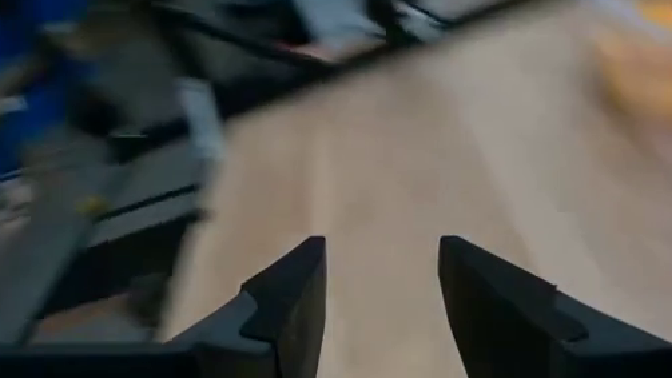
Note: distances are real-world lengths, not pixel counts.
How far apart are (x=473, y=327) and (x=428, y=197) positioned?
436 mm

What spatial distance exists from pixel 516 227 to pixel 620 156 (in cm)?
13.9

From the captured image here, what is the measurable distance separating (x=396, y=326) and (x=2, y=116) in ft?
12.325

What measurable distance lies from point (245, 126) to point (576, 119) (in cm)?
57.1

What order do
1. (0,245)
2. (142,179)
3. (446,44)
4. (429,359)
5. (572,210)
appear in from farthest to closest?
(0,245) → (142,179) → (446,44) → (572,210) → (429,359)

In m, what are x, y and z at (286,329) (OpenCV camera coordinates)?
(-0.007, 0.021, 0.064)

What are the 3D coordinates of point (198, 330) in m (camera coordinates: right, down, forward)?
(-0.020, 0.020, 0.063)

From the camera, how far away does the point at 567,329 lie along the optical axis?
0.203 feet

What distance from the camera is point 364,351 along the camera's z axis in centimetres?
40.2

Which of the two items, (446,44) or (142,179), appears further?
(142,179)

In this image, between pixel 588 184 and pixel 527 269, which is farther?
pixel 588 184

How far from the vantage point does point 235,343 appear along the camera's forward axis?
0.056 metres

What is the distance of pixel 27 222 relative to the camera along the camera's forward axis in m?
2.936

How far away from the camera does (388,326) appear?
0.411 meters

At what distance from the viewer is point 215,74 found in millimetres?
924

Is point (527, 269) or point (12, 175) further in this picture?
point (12, 175)

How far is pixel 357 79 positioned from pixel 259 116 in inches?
8.02

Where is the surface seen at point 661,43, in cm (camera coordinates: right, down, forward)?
(25.4, -11.3, 32.4)

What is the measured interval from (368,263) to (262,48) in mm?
483

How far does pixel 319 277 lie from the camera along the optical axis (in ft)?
0.302

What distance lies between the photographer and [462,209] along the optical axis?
18.86 inches

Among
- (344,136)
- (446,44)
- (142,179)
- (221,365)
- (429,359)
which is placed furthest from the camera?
(142,179)

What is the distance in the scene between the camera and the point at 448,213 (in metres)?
0.482
